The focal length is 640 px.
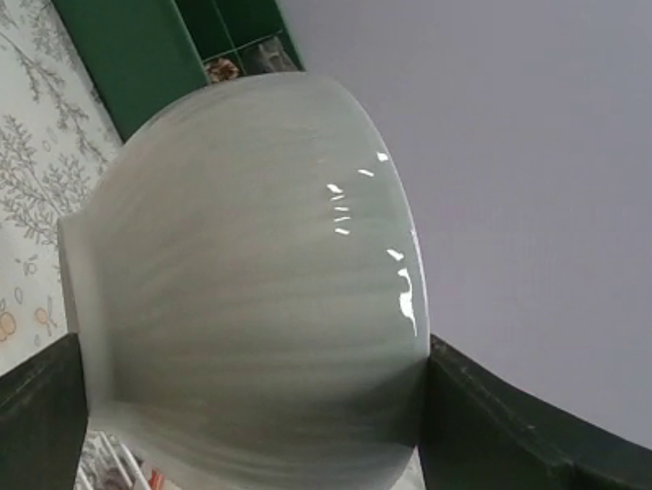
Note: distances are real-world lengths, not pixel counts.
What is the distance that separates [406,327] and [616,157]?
0.56 meters

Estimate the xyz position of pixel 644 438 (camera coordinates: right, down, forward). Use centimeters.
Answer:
(33.0, 20.2, 69.6)

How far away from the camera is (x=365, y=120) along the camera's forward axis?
0.449 feet

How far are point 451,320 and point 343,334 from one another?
59.6 cm

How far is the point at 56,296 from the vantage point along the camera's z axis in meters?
0.34

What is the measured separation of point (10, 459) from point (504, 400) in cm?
7.7

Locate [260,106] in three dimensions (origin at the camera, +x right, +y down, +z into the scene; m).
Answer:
(-0.014, -0.029, 0.137)

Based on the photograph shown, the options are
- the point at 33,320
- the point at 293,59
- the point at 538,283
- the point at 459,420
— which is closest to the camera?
the point at 459,420

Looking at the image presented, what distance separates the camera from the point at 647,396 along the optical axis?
680 mm

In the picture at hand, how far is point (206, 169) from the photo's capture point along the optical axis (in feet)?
0.42

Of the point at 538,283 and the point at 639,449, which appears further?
the point at 538,283

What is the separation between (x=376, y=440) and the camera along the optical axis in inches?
5.02

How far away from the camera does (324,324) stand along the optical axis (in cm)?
11.9

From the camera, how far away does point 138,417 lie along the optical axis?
5.08 inches

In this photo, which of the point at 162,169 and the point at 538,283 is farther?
the point at 538,283

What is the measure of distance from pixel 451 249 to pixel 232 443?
0.57 metres

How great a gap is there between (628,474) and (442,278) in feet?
2.03

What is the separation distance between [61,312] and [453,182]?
16.61 inches

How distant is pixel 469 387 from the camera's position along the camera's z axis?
10.9cm

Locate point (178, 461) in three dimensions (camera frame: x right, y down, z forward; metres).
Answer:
(-0.031, 0.045, 0.130)

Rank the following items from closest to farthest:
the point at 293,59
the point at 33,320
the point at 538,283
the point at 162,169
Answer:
the point at 162,169 < the point at 33,320 < the point at 293,59 < the point at 538,283

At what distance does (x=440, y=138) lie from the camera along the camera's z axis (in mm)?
638

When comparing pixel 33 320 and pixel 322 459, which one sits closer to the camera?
pixel 322 459
